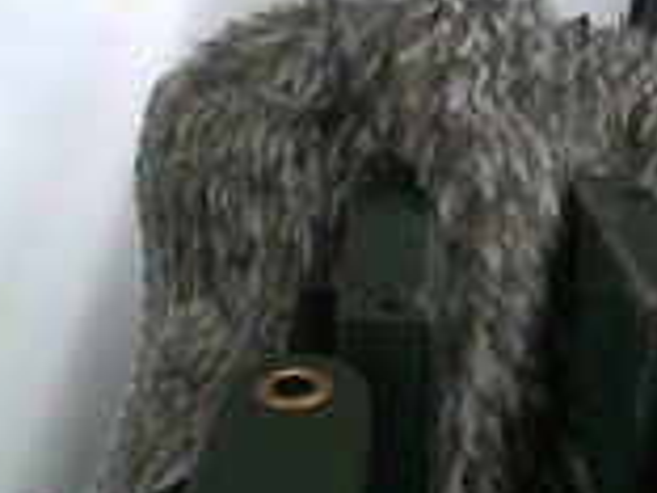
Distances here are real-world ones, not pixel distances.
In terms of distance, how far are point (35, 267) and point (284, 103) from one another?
0.189 m

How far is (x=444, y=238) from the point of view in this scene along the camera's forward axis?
0.093m

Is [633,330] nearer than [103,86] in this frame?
Yes

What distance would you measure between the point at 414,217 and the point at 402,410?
0.072 feet

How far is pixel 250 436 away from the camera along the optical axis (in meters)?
0.066

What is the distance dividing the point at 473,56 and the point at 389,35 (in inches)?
0.40

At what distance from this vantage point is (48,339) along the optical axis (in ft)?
0.859

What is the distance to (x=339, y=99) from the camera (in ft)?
0.339

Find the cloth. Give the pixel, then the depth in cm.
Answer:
(431, 99), 9.7 cm

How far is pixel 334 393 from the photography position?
0.226 feet

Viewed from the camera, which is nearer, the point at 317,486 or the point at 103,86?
the point at 317,486

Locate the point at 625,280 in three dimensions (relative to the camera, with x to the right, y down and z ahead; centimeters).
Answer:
(2.7, 0.3, 8.0)

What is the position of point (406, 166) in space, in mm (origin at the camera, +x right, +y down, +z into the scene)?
(9, -9, 99)

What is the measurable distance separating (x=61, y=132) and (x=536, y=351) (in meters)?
0.232

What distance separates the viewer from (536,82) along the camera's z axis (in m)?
0.097

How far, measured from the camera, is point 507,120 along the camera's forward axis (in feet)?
0.311

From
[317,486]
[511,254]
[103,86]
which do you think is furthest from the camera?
[103,86]

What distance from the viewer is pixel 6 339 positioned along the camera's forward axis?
261mm
